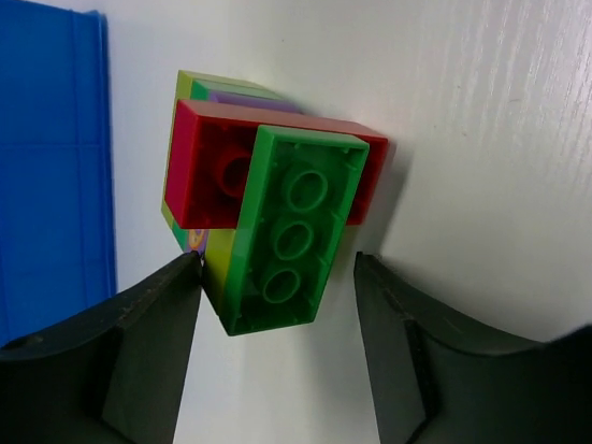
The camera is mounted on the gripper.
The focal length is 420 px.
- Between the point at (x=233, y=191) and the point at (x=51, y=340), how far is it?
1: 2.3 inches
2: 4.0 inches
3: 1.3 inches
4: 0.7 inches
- 1
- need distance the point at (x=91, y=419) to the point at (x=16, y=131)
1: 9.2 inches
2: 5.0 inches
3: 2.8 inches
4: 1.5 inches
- 1
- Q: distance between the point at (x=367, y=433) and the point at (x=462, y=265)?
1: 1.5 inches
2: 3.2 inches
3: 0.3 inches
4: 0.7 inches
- 2
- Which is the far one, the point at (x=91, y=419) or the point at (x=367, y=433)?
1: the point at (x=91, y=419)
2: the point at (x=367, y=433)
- 2
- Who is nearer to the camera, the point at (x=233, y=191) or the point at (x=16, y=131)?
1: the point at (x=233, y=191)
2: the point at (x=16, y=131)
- 1
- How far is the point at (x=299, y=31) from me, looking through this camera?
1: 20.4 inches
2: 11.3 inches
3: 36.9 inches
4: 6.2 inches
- 4
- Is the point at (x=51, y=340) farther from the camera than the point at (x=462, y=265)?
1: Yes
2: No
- 2
